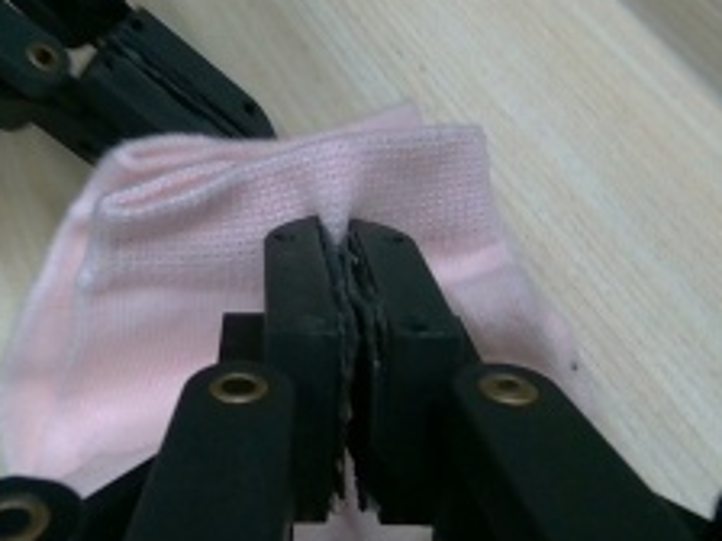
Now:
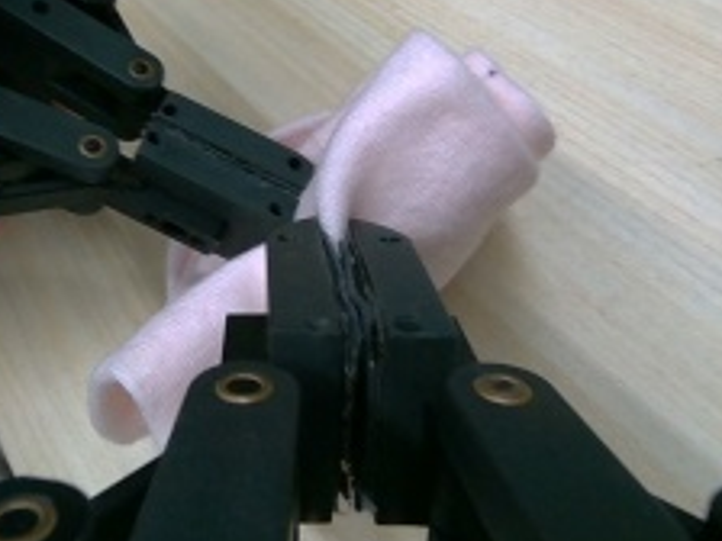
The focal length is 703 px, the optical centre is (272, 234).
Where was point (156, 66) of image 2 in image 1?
moved
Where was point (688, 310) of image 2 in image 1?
hidden
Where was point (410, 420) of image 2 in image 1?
on the gripper
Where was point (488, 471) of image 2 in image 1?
on the gripper
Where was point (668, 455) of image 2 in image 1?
out of view
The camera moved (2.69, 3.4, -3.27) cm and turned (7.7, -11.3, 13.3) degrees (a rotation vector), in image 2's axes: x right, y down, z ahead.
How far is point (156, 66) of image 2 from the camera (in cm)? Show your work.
Same point in image 1: it moved, so can't triangulate
Depth by eye ≈ 14.1 cm
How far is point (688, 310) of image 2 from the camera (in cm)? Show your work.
Same point in image 1: hidden, so can't triangulate
Depth by eye ≈ 13.2 cm
